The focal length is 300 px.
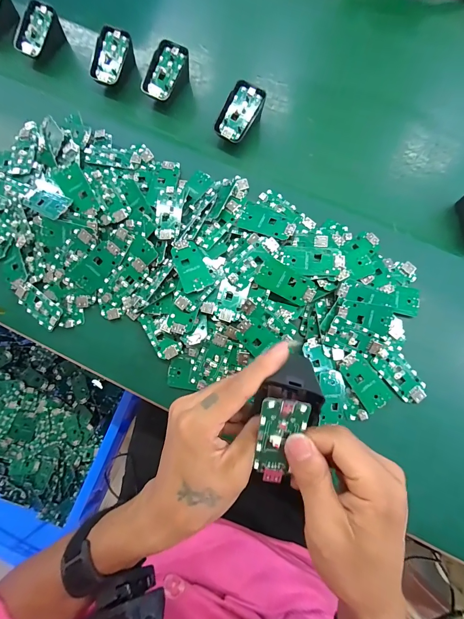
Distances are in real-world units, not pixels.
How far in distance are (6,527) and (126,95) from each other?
80.3cm

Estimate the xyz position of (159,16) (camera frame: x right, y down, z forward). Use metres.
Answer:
(-0.149, -0.600, 0.622)

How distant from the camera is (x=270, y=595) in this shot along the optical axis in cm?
33.6

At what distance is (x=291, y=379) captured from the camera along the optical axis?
0.202 m

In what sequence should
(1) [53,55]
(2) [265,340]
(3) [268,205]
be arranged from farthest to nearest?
(1) [53,55], (3) [268,205], (2) [265,340]

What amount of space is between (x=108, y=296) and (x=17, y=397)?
50.1 cm

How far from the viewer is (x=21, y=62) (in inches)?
17.30

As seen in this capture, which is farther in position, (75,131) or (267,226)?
(75,131)

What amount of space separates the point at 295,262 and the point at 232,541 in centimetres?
33.1

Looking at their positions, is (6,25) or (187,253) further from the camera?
(6,25)

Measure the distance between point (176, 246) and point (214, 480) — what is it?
234 millimetres

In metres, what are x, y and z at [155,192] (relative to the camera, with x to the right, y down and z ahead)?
(-0.090, -0.138, 0.356)

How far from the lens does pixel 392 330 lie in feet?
1.073

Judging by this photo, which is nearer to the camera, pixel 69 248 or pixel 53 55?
pixel 69 248

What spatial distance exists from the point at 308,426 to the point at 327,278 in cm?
17.1

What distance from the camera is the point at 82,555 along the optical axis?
23.0 cm

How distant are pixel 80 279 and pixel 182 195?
151mm

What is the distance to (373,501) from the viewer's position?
0.593 ft

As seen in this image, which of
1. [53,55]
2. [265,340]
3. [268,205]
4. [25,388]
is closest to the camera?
[265,340]

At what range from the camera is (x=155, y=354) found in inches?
13.20

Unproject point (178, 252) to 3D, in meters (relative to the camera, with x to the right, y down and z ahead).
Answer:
(-0.060, -0.063, 0.337)

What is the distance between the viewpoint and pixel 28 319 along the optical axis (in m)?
0.352

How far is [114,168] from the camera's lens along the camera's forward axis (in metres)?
0.360
